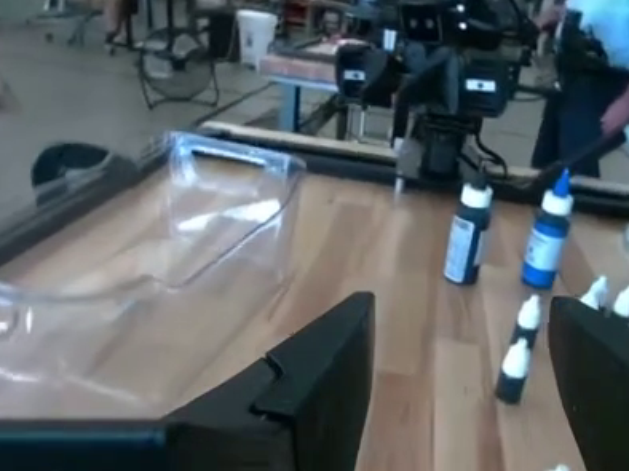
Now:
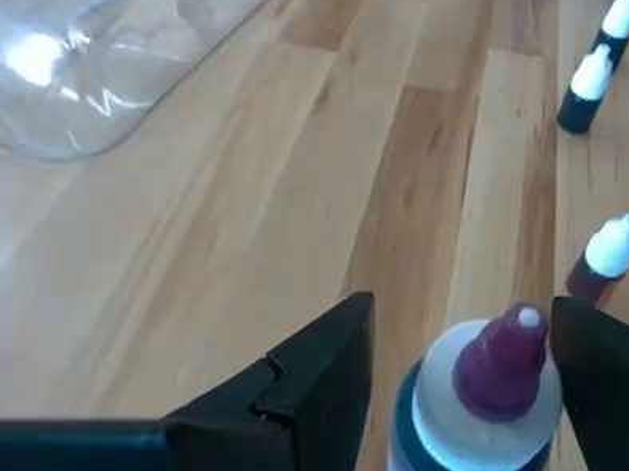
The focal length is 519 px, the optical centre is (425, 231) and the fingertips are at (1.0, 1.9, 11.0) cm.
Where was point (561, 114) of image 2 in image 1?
[497, 390]
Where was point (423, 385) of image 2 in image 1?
out of view
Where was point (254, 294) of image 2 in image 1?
out of view
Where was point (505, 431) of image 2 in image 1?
out of view
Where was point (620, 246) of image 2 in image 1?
out of view
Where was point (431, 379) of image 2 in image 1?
out of view
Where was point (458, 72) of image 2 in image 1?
[416, 359]
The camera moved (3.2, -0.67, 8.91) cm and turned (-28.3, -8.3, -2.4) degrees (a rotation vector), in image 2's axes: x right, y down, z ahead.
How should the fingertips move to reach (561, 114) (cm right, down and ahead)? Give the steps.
In image 1: (497, 390)
Lens distortion: small, but there's too little parallax to triangulate reliably
Estimated depth ~ 28.1 cm
Right of the camera = (x - centre x) * depth / focal length = (561 - 425) * 28.1 / 519 = 7.4 cm
Down from the camera = (y - centre y) * depth / focal length = (114 - 231) * 28.1 / 519 = -6.3 cm
From the fingertips = (right, down, depth) - fingertips = (7.4, -6.3, 28.1) - (1.0, 1.9, 11.0) = (6.4, -8.2, 17.1) cm
Would closing now pinch that exact spot? no
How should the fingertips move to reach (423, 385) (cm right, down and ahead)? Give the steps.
In image 1: out of view, so can't triangulate
Estimated depth ~ 9.6 cm
Right of the camera = (x - centre x) * depth / focal length = (423 - 425) * 9.6 / 519 = 0.0 cm
Down from the camera = (y - centre y) * depth / focal length = (385 - 231) * 9.6 / 519 = 2.8 cm
From the fingertips = (right, down, depth) - fingertips = (0.0, 2.8, 9.6) - (1.0, 1.9, 11.0) = (-1.0, 0.9, -1.4) cm
Would closing now pinch that exact spot? yes
